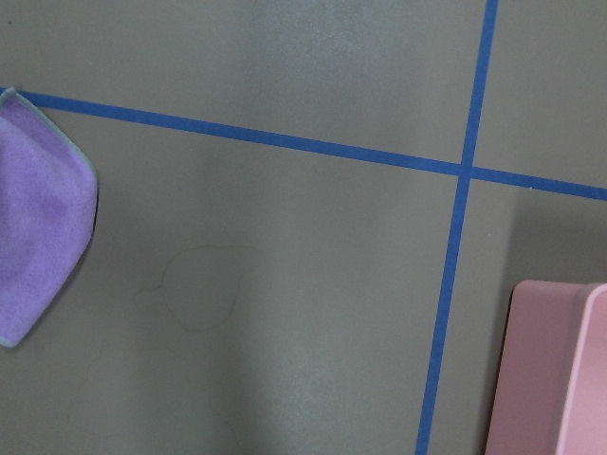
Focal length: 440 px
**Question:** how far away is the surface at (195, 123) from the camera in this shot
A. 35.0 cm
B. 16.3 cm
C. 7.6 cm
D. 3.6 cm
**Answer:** A

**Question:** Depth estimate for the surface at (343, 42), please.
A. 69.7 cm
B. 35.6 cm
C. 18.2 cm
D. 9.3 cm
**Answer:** B

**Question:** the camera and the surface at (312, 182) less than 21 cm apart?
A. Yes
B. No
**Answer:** B

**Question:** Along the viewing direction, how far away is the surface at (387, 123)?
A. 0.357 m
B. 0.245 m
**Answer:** A

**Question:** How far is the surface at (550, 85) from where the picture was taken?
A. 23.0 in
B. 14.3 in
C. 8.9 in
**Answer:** B

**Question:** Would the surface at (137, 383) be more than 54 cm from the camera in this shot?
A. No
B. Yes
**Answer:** A

